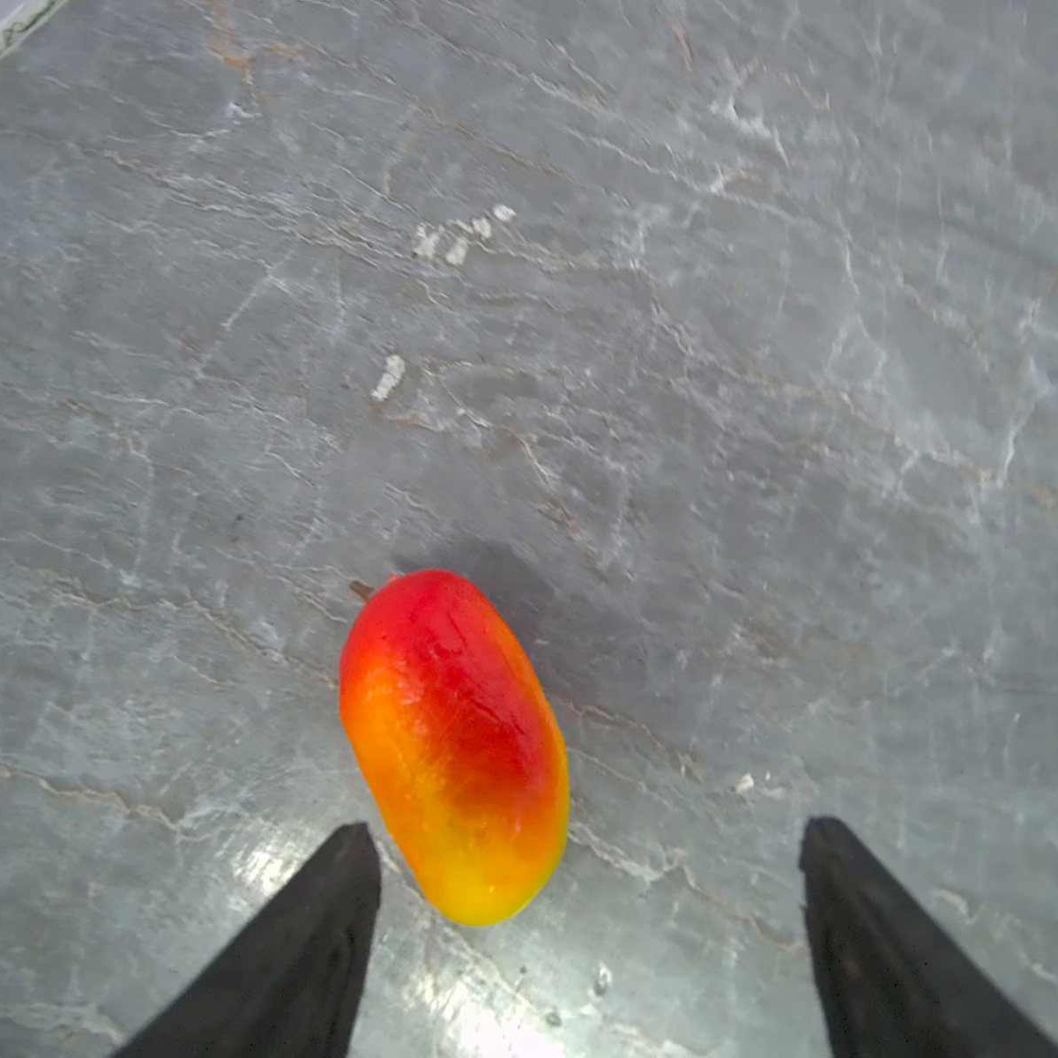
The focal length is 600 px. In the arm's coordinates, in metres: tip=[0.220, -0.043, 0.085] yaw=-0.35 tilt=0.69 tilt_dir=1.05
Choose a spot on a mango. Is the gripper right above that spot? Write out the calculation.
Mango: pixel (452, 746)
Where the gripper would land: (540, 801)
Gap right in the picture ≈ -0.020 m
Gap up in the picture ≈ 0.012 m
Picture right, in the arm's axes = (cos(yaw), sin(yaw)) = (cos(-0.35), sin(-0.35)) = (0.939, -0.343)
Picture up, in the arm's axes = (-sin(yaw), cos(yaw)) = (0.343, 0.939)
Move = gap right * picture right + gap up * picture up = -0.020 * (0.939, -0.343) + 0.012 * (0.343, 0.939) = (-0.015, 0.018) m
New position = tip + move = (0.220, -0.043) + (-0.015, 0.018) = (0.205, -0.025) m
Length of the move = sqrt((-0.015)^2 + 0.018^2) = 0.023 m
Lined up (within 0.02 m)? 0.023 >= 0.02, so no
